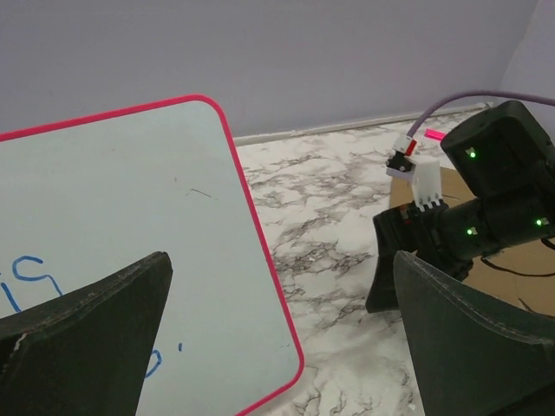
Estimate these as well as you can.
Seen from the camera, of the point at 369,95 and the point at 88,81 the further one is the point at 369,95.
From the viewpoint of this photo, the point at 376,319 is 46.5 centimeters away.
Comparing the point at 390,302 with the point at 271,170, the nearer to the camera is the point at 390,302.
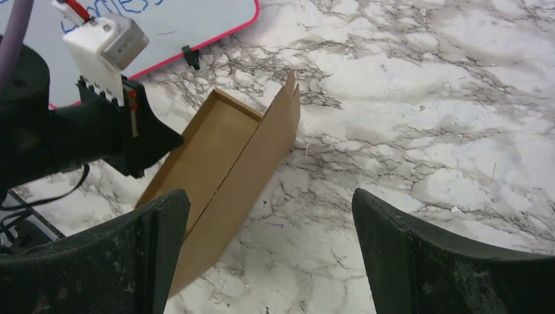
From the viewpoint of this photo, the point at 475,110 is 35.4 centimeters away.
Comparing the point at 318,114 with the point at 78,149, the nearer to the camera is the point at 78,149.
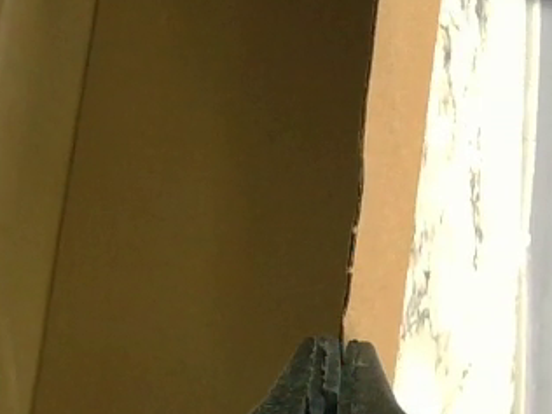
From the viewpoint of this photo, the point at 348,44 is 20.0 centimeters away.
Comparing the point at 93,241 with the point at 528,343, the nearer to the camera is the point at 93,241.
